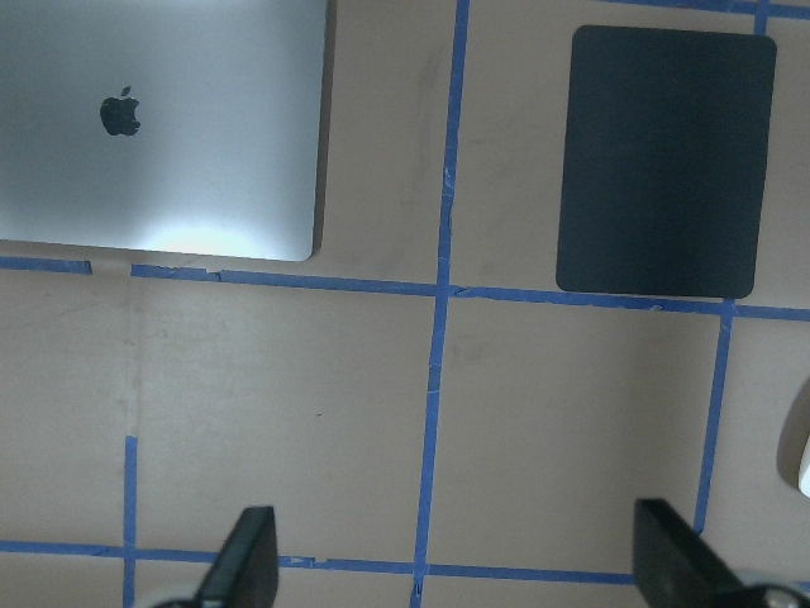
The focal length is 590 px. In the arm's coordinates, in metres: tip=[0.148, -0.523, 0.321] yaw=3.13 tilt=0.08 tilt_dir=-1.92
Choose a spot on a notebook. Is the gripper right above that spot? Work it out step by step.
Notebook: pixel (189, 127)
Where the gripper would land: (413, 360)
Error right in the picture ≈ -0.169 m
Error up in the picture ≈ 0.186 m
Picture right, in the arm's axes = (cos(yaw), sin(yaw)) = (cos(3.13), sin(3.13)) = (-1.000, 0.012)
Picture up, in the arm's axes = (-sin(yaw), cos(yaw)) = (-0.012, -1.000)
Move = error right · picture right + error up · picture up = -0.169 · (-1.000, 0.012) + 0.186 · (-0.012, -1.000) = (0.167, -0.188) m
New position = tip + move = (0.148, -0.523) + (0.167, -0.188) = (0.315, -0.711) m
Distance to move = √(0.167² + (-0.188)²) = 0.251 m
Lined up (within 0.02 m)? 0.251 ≥ 0.02, so no
